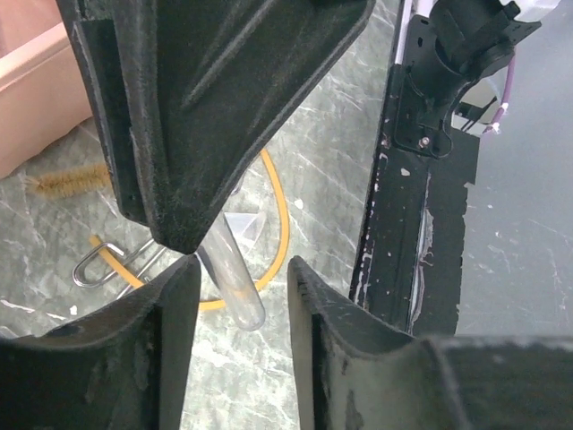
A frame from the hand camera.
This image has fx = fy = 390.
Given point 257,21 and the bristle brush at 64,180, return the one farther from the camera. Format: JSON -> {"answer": "bristle brush at 64,180"}
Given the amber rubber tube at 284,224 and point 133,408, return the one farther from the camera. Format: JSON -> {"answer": "amber rubber tube at 284,224"}
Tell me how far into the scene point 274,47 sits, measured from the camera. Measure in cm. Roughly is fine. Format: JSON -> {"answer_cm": 9}
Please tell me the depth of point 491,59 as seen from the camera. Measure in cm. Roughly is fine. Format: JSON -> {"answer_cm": 38}
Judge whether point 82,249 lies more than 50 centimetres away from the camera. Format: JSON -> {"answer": false}
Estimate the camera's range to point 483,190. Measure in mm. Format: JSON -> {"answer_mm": 474}
